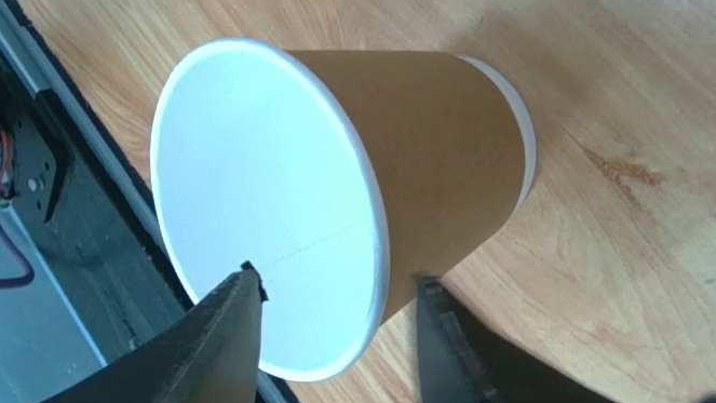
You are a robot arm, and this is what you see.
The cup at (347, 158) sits 0.03m from the gripper's fingertips.
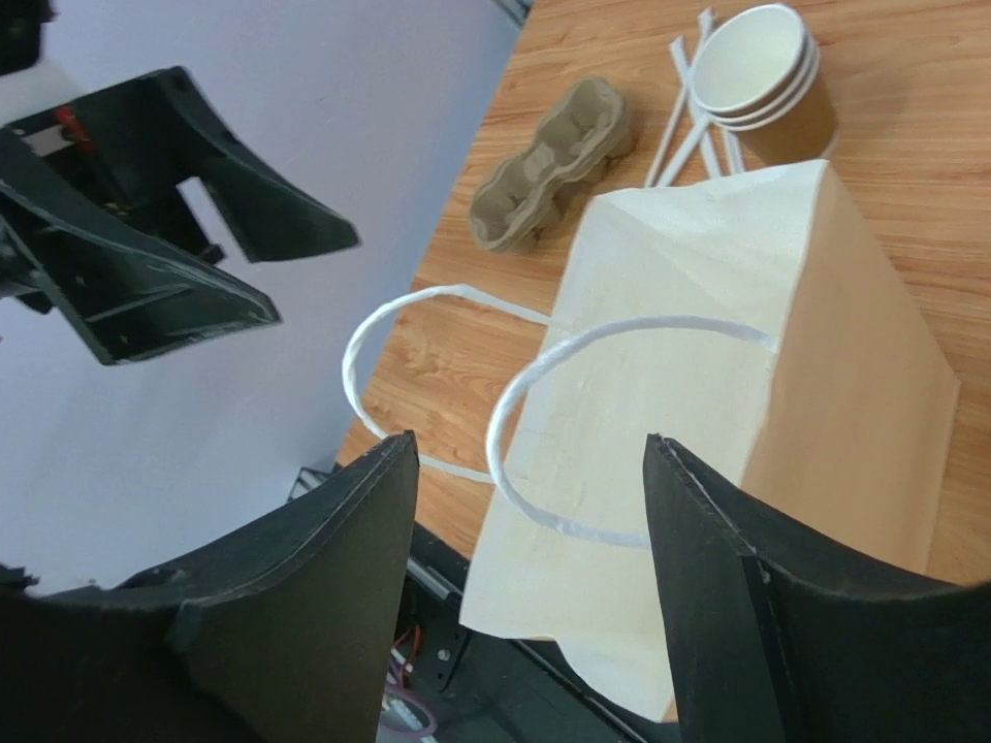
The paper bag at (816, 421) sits 0.16m from the gripper's fingertips.
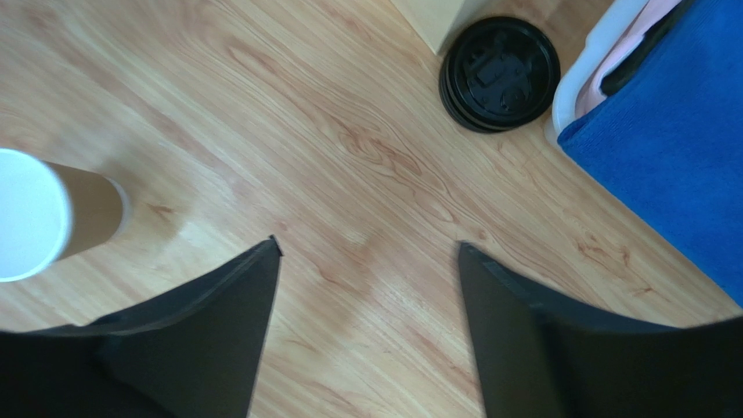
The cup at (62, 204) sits 0.22m from the gripper's fingertips.
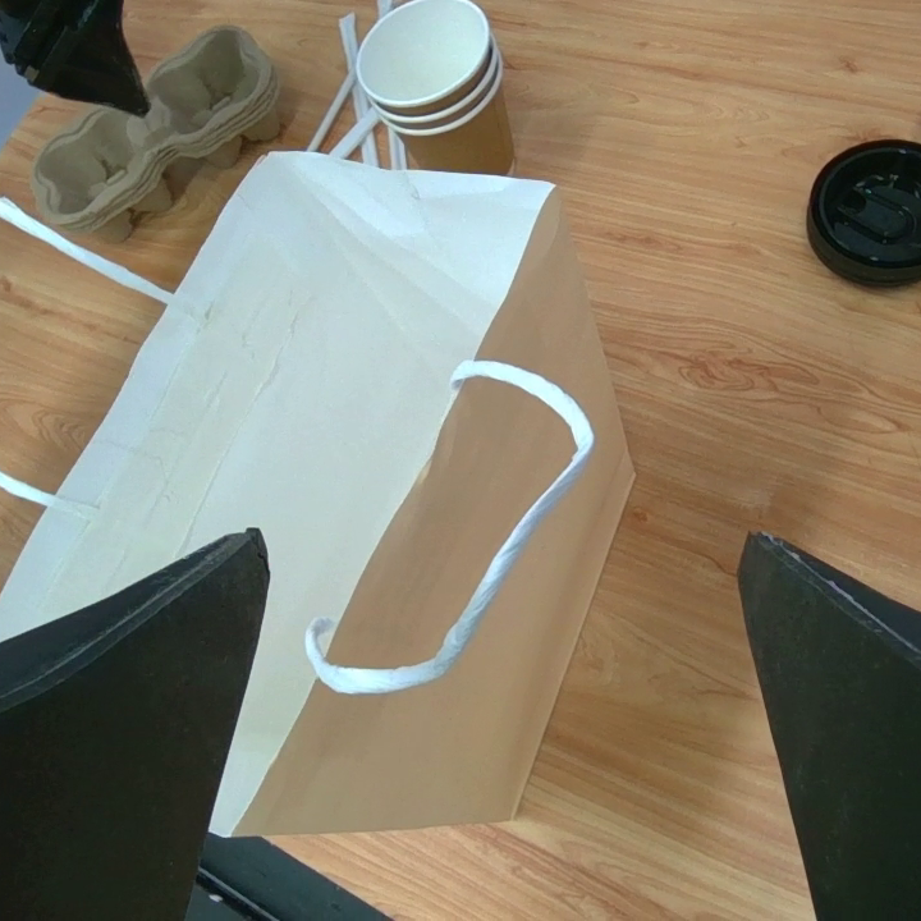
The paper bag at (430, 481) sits 0.09m from the gripper's fingertips.
